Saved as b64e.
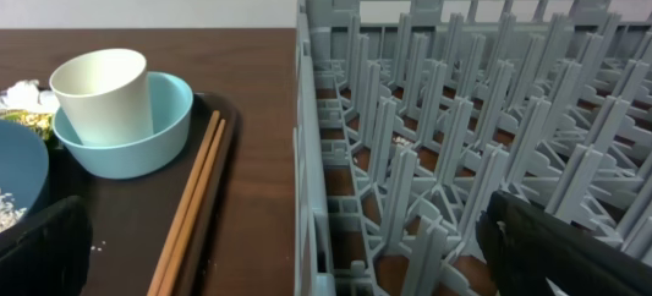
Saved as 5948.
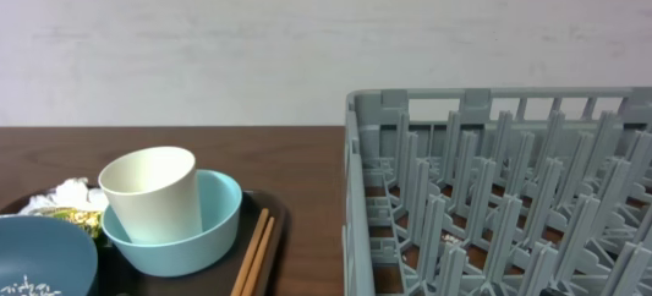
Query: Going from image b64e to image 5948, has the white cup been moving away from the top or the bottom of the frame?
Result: the top
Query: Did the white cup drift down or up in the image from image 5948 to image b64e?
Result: up
